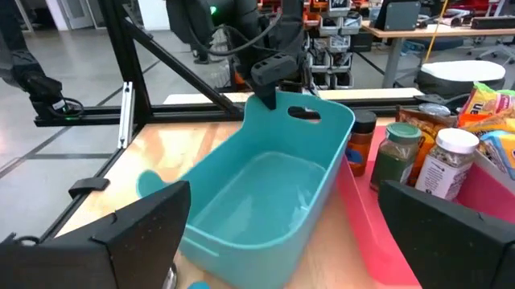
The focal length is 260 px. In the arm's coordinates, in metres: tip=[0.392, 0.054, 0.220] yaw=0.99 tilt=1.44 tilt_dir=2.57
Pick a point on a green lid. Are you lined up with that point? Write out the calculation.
Green lid: at (403, 132)
Spot straight below the gripper: below the image
Error right in the image ~ 0.180 m
Error up in the image ~ 0.229 m
Image right, in the arm's axes = (cos(yaw), sin(yaw)) = (cos(0.99), sin(0.99)) = (0.549, 0.836)
Image up, in the arm's axes = (-sin(yaw), cos(yaw)) = (-0.836, 0.549)
Move = error right * image right + error up * image up = 0.180 * (0.549, 0.836) + 0.229 * (-0.836, 0.549) = (-0.093, 0.276) m
New position = tip + move = (0.392, 0.054) + (-0.093, 0.276) = (0.299, 0.330) m
Length of the move = sqrt((-0.093)**2 + 0.276**2) = 0.291 m
Lined up (within 0.02 m)? 0.291 >= 0.02, so no
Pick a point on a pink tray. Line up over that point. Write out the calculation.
Pink tray: at (389, 269)
Spot straight below the gripper: below the image
Error right in the image ~ 0.111 m
Error up in the image ~ 0.085 m
Image right, in the arm's axes = (cos(yaw), sin(yaw)) = (cos(0.99), sin(0.99)) = (0.549, 0.836)
Image up, in the arm's axes = (-sin(yaw), cos(yaw)) = (-0.836, 0.549)
Move = error right * image right + error up * image up = 0.111 * (0.549, 0.836) + 0.085 * (-0.836, 0.549) = (-0.010, 0.139) m
New position = tip + move = (0.392, 0.054) + (-0.010, 0.139) = (0.382, 0.193) m
Length of the move = sqrt((-0.010)**2 + 0.139**2) = 0.139 m
Lined up before moving (within 0.02 m)? 0.139 >= 0.02, so no
